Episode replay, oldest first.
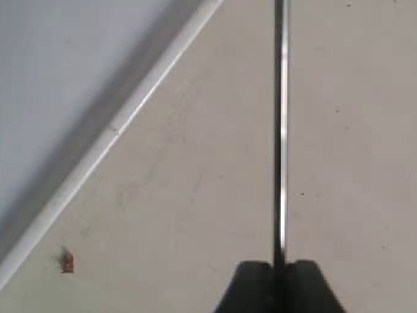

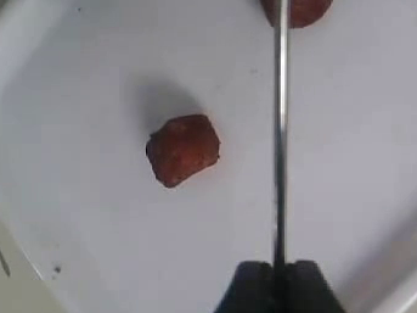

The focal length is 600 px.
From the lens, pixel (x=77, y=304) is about 242 mm away.
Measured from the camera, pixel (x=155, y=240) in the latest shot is 231 mm away.
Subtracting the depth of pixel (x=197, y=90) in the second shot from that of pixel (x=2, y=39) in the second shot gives 35 mm.
